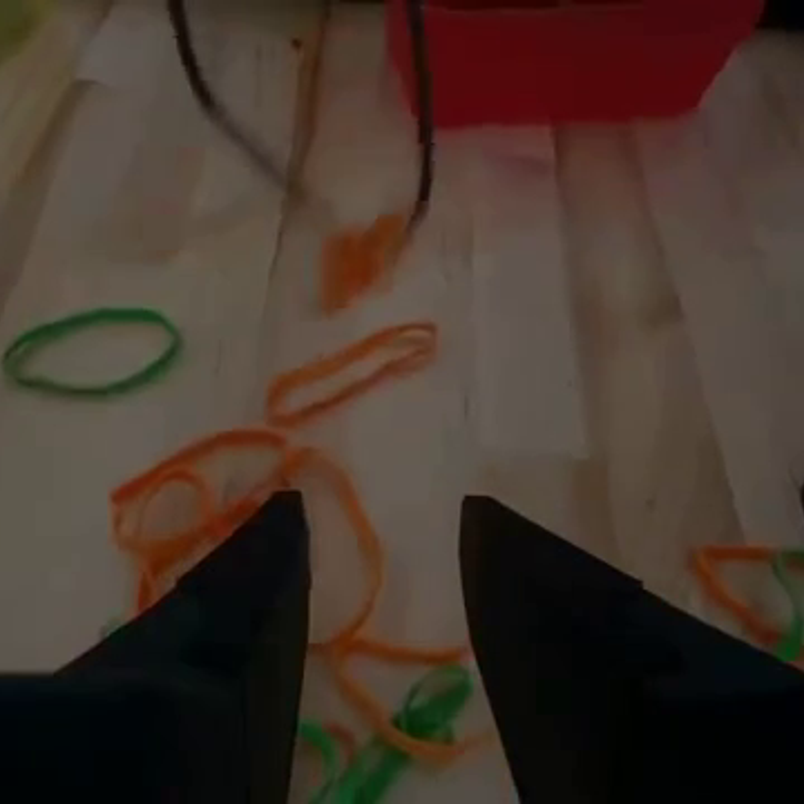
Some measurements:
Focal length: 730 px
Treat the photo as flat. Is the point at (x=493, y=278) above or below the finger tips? above
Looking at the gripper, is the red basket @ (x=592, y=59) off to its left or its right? right
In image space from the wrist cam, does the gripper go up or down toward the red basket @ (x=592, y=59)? up
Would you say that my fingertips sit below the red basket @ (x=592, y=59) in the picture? yes
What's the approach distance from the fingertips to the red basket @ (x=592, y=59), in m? 0.317
